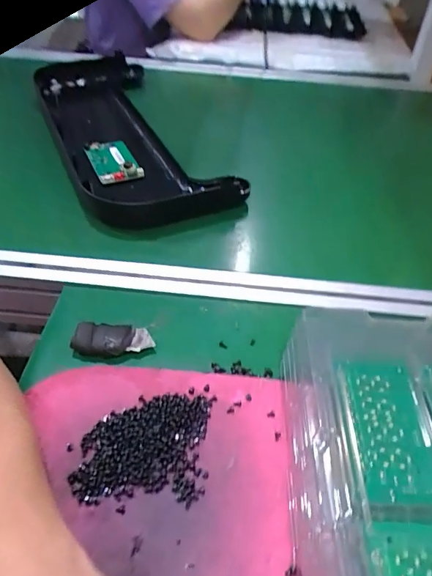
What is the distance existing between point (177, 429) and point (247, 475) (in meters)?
0.064

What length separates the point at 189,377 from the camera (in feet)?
1.283

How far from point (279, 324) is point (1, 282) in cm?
31.1

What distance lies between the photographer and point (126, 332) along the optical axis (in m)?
0.418

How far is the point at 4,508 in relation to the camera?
0.251 metres

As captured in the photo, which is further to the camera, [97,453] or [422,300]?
[422,300]

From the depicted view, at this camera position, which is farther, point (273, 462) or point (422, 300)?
point (422, 300)

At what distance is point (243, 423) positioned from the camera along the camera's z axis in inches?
14.39

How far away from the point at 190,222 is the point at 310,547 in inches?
15.28

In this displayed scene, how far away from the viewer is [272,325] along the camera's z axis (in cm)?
44.4

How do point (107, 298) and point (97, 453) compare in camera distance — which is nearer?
point (97, 453)

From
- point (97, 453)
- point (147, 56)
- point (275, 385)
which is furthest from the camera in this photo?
point (147, 56)

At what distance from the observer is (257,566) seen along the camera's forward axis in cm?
29.6

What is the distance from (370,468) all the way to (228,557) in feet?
0.367

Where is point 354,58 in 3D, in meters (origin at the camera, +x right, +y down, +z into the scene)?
(0.310, -0.512, 0.996)

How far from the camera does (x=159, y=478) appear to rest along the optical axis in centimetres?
32.9

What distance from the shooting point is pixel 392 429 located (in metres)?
0.310

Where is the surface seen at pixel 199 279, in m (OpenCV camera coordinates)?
(-0.018, -0.009, 0.497)

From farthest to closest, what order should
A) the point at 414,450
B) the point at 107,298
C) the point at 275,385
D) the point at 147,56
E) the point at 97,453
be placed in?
the point at 147,56
the point at 107,298
the point at 275,385
the point at 97,453
the point at 414,450

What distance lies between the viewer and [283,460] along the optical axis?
34.2cm

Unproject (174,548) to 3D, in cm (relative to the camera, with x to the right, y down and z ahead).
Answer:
(-2.8, 17.5, 30.0)

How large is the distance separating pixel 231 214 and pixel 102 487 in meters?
0.381

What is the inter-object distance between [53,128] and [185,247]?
29.4 centimetres
